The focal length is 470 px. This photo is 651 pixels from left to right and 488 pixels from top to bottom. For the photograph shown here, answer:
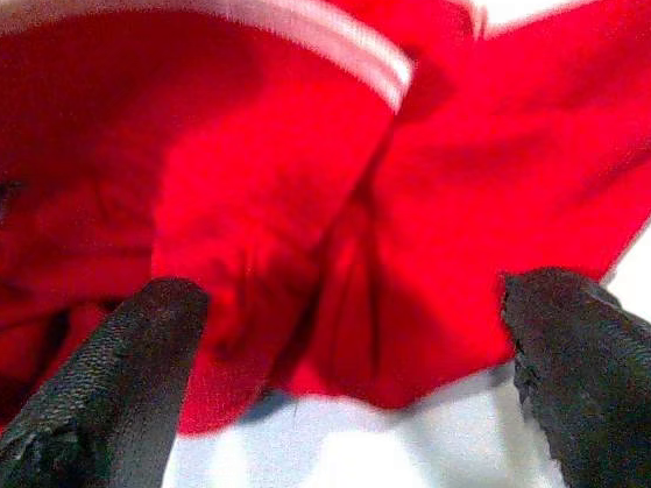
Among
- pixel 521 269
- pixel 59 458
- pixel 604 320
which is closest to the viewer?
pixel 59 458

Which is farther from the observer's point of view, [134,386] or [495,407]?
[495,407]

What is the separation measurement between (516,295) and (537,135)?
4.5 centimetres

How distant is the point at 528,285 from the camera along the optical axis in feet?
0.30

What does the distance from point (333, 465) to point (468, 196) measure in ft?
0.26

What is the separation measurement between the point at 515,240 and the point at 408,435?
56mm

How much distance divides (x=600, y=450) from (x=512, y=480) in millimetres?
43

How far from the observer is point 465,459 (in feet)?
0.37

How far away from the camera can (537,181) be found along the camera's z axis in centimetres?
11.8

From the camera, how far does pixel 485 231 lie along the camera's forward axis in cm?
11.9

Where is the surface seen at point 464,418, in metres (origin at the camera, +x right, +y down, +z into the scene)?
(0.034, 0.043, 0.116)

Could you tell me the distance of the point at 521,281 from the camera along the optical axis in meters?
0.10

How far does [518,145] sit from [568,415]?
2.62 inches

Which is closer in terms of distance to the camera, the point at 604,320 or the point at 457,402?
the point at 604,320

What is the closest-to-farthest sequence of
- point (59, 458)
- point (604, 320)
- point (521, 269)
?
point (59, 458), point (604, 320), point (521, 269)

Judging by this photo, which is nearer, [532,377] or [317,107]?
[532,377]

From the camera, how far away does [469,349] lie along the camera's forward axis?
110mm

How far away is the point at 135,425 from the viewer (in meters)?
0.07

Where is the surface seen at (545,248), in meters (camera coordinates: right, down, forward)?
(0.054, 0.001, 0.115)

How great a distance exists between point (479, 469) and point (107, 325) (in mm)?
90

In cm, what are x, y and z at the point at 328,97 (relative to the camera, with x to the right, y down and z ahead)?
(0.1, -3.8, 12.2)

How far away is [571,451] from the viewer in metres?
0.08

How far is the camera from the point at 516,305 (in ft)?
0.31
